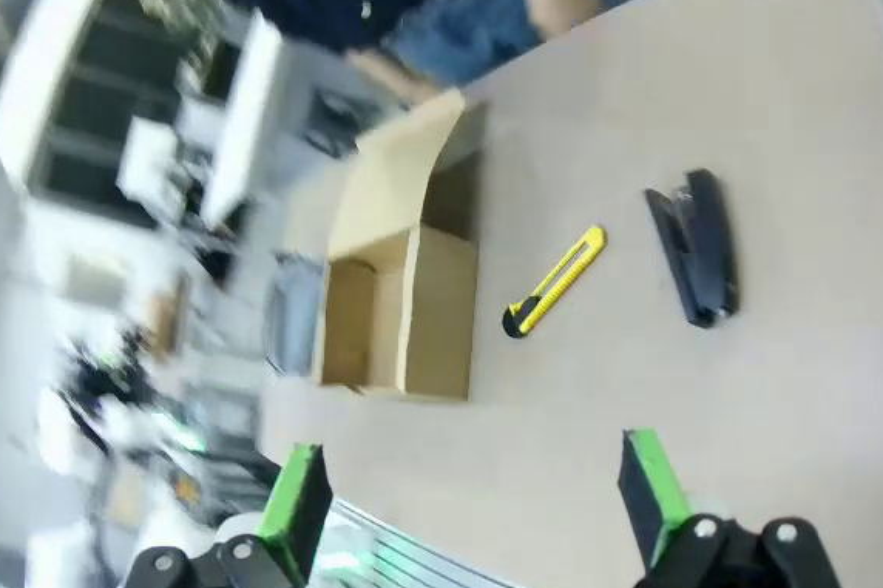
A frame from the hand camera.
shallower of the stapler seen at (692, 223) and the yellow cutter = the stapler
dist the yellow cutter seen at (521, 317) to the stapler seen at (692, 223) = 212 mm
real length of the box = 382 mm
